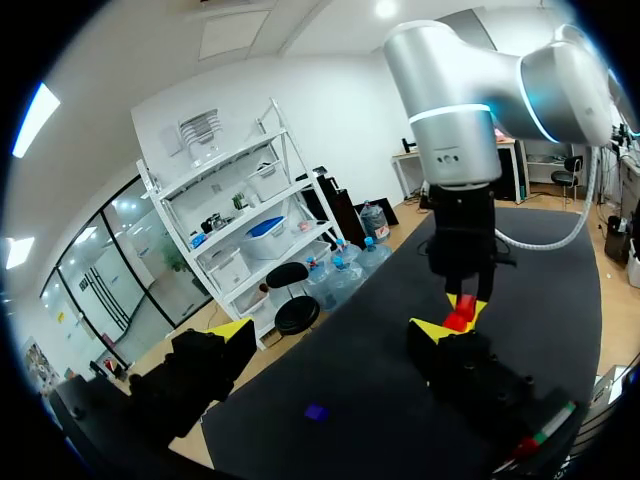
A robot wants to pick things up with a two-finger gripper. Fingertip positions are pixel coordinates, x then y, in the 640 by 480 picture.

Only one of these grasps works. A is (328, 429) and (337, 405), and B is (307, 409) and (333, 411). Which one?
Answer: B

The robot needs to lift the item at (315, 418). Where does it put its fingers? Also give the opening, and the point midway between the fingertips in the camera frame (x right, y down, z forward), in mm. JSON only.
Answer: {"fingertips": [[313, 425], [322, 403]], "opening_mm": 53, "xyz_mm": [-23, 324, 306]}

